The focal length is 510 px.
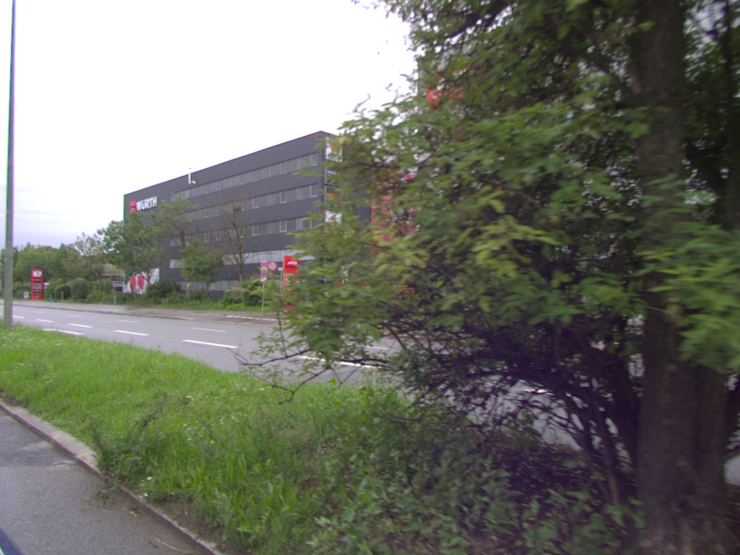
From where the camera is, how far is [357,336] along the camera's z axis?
16600mm

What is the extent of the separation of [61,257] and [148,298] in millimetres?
30538

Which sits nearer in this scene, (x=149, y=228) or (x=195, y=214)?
(x=195, y=214)

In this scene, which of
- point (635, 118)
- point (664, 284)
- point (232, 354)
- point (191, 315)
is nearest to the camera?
point (664, 284)

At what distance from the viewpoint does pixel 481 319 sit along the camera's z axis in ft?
69.9

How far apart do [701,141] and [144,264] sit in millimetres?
50046

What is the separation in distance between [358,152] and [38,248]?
9424 centimetres

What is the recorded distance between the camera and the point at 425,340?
15.6m

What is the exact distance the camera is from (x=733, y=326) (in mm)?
1531

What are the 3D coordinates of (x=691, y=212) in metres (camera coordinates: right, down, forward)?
(1.16, -0.23, 1.78)

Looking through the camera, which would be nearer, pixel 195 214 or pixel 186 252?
pixel 186 252

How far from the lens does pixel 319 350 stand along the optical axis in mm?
12549

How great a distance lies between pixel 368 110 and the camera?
1.82m

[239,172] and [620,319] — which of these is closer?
[620,319]

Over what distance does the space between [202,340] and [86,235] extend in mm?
57114

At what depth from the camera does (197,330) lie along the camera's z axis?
19.1m

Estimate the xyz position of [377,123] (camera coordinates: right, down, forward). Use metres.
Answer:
(0.03, -0.50, 1.71)

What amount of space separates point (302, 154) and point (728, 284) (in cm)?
203

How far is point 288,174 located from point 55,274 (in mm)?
46328

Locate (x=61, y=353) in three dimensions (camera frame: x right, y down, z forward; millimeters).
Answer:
(-4729, 1133, 7984)

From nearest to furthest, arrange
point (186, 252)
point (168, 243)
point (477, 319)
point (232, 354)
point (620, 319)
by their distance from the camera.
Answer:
point (620, 319)
point (232, 354)
point (477, 319)
point (186, 252)
point (168, 243)

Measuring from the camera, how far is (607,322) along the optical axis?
2.32 metres

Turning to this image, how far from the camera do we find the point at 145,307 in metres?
40.5
